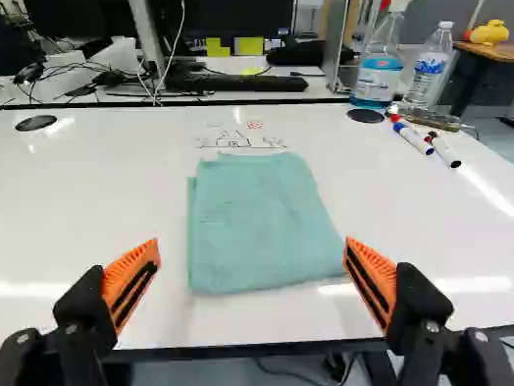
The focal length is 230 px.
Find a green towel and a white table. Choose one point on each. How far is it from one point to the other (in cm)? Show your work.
Green towel: at (259, 223), depth ≈ 30.5 cm
White table: at (54, 233), depth ≈ 29.9 cm
Offset across the image ≈ 26.6 cm
Depth offset = 30.5 - 29.9 = 0.6 cm
Total distance = √(offset across the image² + depth offset²) = √(26.6² + 0.6²) = 26.6 cm
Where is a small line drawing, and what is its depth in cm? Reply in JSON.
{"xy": [241, 139], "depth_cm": 50.8}
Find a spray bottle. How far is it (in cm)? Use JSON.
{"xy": [383, 51], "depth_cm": 56.7}
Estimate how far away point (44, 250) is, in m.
0.278
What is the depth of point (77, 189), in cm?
37.0
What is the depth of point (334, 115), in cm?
60.9
